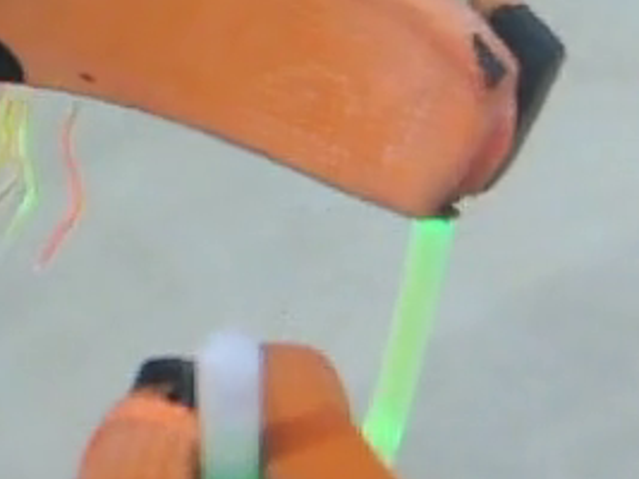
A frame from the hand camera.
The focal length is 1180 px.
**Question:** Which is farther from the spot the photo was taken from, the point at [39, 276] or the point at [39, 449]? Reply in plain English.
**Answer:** The point at [39, 276] is further away.

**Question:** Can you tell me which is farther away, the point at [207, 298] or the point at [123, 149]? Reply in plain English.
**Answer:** The point at [123, 149], it's more distant.

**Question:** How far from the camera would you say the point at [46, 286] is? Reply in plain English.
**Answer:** Its depth is about 0.595 metres.

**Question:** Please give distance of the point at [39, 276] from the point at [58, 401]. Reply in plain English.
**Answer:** Just about 0.097 metres.

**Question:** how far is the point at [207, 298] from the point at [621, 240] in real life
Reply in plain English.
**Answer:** Somewhere around 0.186 metres.

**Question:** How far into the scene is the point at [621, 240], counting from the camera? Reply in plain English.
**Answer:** 0.513 metres, roughly.

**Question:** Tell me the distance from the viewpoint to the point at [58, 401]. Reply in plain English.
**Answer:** Close to 0.524 metres.

